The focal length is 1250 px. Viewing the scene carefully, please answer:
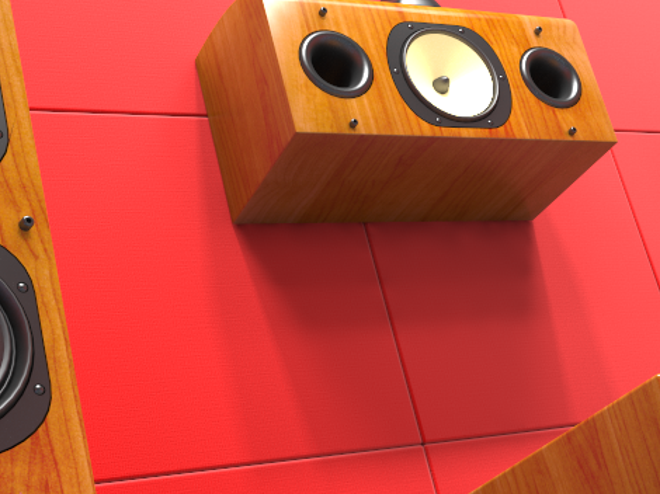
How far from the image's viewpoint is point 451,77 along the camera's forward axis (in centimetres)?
167

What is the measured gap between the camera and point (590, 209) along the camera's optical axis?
1.96m

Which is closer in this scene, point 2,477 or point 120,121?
point 2,477

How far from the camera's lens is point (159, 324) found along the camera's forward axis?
156 centimetres

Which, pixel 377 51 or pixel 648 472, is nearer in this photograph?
pixel 648 472

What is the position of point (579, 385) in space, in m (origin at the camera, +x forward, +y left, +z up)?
(1.79, -0.36, -0.20)

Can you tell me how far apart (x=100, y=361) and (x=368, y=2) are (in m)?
0.58

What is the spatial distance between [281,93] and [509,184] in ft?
1.32

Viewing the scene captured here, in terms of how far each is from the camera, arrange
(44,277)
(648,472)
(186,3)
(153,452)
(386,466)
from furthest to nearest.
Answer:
1. (186,3)
2. (386,466)
3. (153,452)
4. (648,472)
5. (44,277)

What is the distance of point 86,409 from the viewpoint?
1.48m

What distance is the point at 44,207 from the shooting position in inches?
38.1

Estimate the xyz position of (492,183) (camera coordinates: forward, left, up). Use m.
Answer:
(1.74, -0.23, 0.09)

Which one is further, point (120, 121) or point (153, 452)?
point (120, 121)

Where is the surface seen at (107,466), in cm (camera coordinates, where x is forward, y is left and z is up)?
(145, 26, -25)

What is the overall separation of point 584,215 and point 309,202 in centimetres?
51

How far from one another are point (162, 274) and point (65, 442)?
0.72m

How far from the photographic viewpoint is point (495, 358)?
5.73 ft

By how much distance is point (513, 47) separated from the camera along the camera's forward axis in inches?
67.6

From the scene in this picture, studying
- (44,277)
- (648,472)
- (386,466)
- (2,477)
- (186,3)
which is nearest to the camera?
(2,477)

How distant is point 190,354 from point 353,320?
9.4 inches

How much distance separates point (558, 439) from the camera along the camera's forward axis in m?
1.15

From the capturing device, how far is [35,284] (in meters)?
0.93

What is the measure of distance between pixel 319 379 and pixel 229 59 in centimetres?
44
